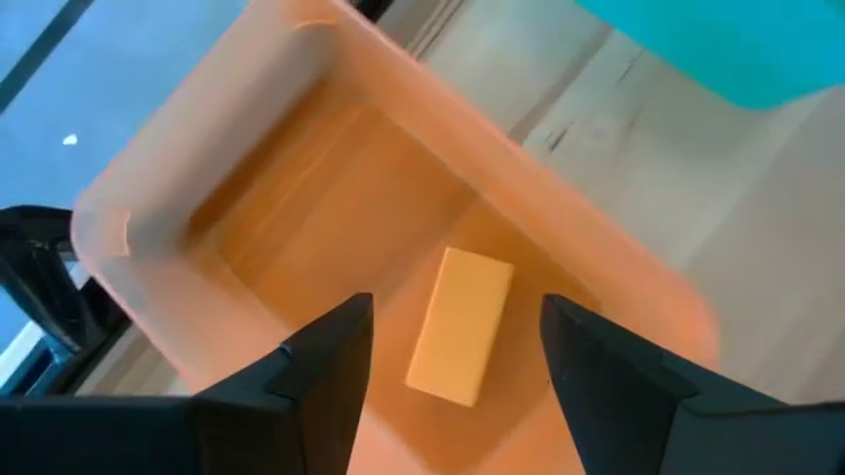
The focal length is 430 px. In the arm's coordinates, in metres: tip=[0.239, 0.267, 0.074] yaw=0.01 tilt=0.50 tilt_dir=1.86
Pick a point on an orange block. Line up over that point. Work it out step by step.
Orange block: at (460, 325)
Going straight down, the gripper lands at: (476, 309)
Error right in the picture ≈ -0.007 m
Error up in the picture ≈ -0.007 m
Picture right, in the arm's axes = (cos(yaw), sin(yaw)) = (cos(0.01), sin(0.01)) = (1.000, 0.010)
Picture up, in the arm's axes = (-sin(yaw), cos(yaw)) = (-0.010, 1.000)
Move = error right × picture right + error up × picture up = -0.007 × (1.000, 0.010) + (-0.007) × (-0.010, 1.000) = (-0.007, -0.007) m
Target = tip + move = (0.239, 0.267) + (-0.007, -0.007) = (0.232, 0.260) m
Length of the move = √((-0.007)² + (-0.007)²) = 0.010 m
Already lined up (within 0.02 m)? 0.010 < 0.02, so yes
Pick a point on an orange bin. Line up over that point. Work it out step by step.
Orange bin: at (198, 172)
Going straight down, the gripper lands at: (476, 309)
Error right in the picture ≈ -0.118 m
Error up in the picture ≈ 0.060 m
Picture right, in the arm's axes = (cos(yaw), sin(yaw)) = (cos(0.01), sin(0.01)) = (1.000, 0.010)
Picture up, in the arm's axes = (-sin(yaw), cos(yaw)) = (-0.010, 1.000)
Move = error right × picture right + error up × picture up = -0.118 × (1.000, 0.010) + 0.060 × (-0.010, 1.000) = (-0.119, 0.059) m
Target = tip + move = (0.239, 0.267) + (-0.119, 0.059) = (0.120, 0.326) m
Length of the move = √((-0.119)² + 0.059²) = 0.133 m
Already lined up (within 0.02 m)? 0.133 ≥ 0.02, so no
